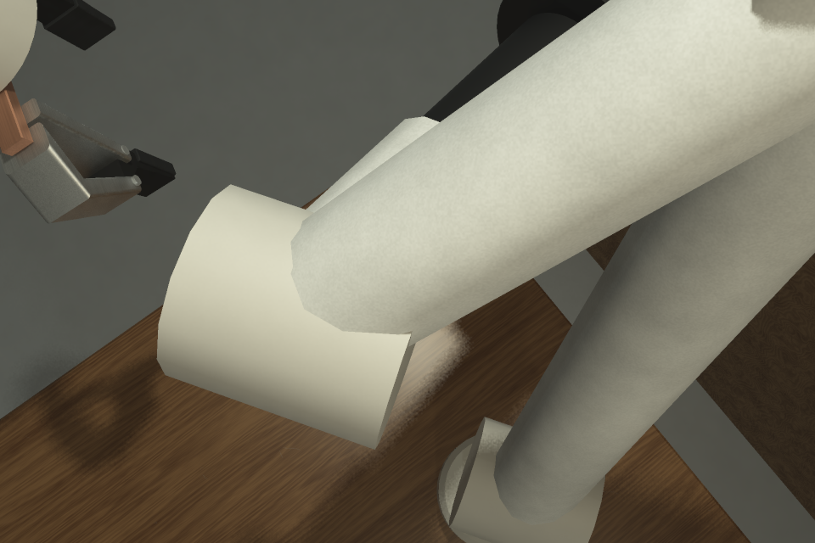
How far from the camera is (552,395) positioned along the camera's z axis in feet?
1.10

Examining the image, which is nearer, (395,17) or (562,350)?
(562,350)

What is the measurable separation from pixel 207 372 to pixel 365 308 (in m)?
0.05

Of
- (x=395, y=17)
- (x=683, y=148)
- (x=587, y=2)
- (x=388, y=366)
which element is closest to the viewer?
(x=683, y=148)

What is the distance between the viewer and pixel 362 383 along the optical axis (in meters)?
0.23

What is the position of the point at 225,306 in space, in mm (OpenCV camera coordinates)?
(-49, 9, 227)

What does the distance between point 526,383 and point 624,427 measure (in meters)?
0.31

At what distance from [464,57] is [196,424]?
3.566 ft

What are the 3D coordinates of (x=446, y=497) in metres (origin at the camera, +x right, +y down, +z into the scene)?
(0.026, 0.154, 0.575)

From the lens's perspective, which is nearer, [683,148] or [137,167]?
[683,148]

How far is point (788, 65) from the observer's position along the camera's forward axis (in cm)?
16.2

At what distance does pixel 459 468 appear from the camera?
58.0 centimetres

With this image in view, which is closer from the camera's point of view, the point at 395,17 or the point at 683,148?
the point at 683,148

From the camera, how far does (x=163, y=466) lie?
0.61m

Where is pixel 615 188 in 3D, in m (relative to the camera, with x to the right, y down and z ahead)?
(0.045, -0.018, 0.186)

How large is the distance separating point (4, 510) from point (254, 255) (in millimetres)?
479

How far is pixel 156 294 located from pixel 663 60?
1.35 metres

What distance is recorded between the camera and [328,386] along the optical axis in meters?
0.23

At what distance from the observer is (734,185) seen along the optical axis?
0.21 m

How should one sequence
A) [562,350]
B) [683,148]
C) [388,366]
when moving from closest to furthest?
[683,148] → [388,366] → [562,350]

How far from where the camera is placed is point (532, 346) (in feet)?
2.09

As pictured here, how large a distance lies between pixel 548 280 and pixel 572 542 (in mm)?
1040

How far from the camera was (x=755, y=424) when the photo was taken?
4.319 ft
